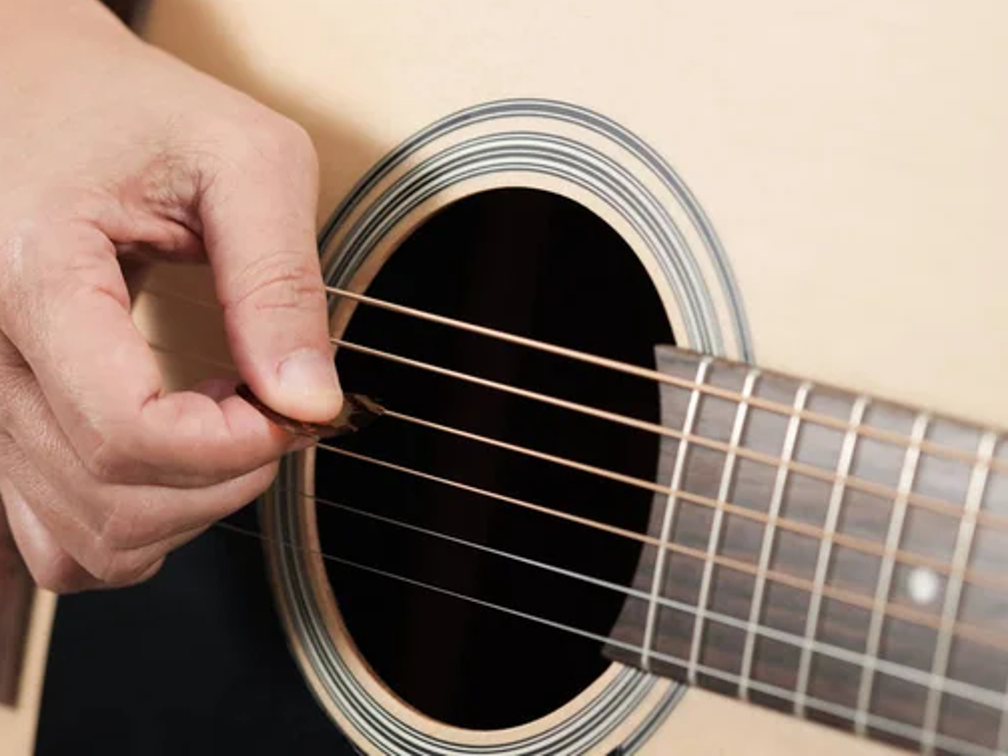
From the camera's viewpoint, is pixel (824, 426) closer in than pixel (524, 418)? Return a boolean.
Answer: True
Need the closer of the dark interior of sound hole seen at (534, 301) and pixel (722, 528) to the camera.
Answer: Pixel (722, 528).
Calculate the distance from the dark interior of sound hole seen at (534, 301) to pixel (722, 528).
Answer: 7.0 cm.
How far away from the viewer does pixel (157, 313) sit?
Answer: 35.0 cm.
